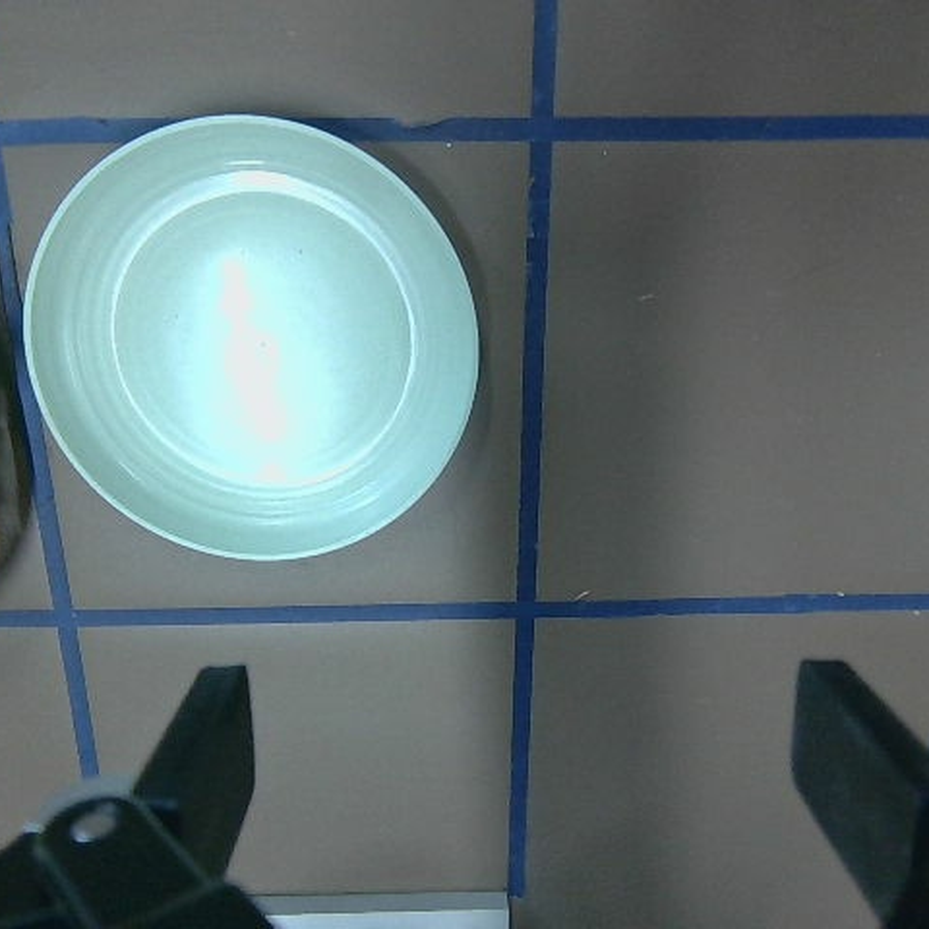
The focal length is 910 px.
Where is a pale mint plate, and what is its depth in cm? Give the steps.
Position in the image: (250, 314)
Edges: (26, 337), (477, 337)
Apparent size = 477 - 26 = 451 px
True size ≈ 19.7 cm
Depth = focal length * true size / apparent size = 910 * 19.7 / 451 = 39.7 cm
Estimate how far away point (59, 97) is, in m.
0.382
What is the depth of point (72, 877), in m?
0.090
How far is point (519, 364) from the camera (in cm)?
42.9
